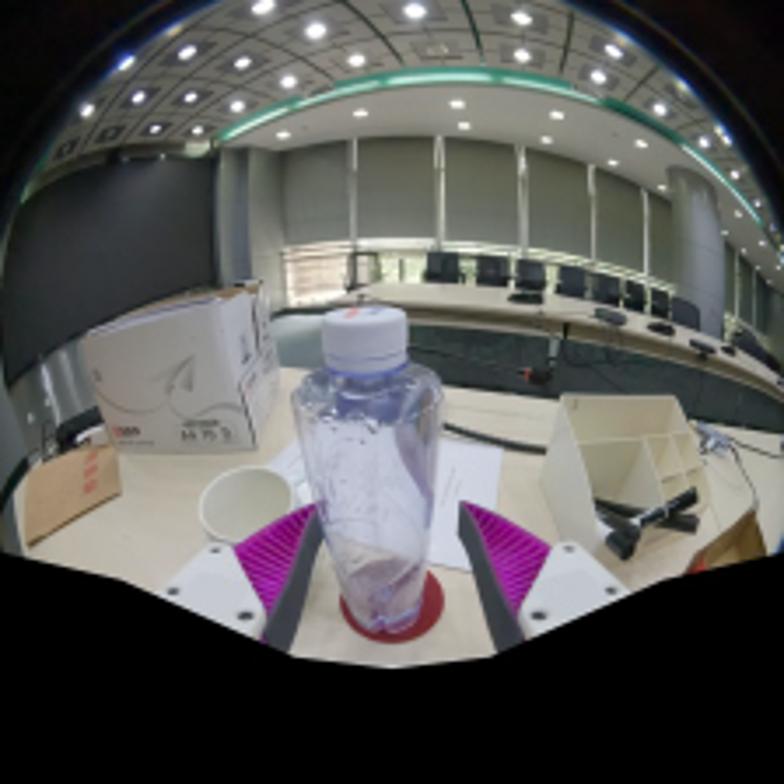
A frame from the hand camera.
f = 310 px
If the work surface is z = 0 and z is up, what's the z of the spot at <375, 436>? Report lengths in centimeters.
Approx. 20.2 centimetres.
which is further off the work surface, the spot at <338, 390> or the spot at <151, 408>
The spot at <338, 390>.
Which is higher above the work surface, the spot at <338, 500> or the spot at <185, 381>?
The spot at <338, 500>.
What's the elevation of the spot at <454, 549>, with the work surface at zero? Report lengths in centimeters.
Approx. 0.0 centimetres.
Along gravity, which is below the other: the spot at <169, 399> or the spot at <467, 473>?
The spot at <467, 473>.
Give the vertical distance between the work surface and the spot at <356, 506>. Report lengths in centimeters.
Approx. 16.8 centimetres.
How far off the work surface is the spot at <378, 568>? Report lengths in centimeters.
Approx. 11.9 centimetres.
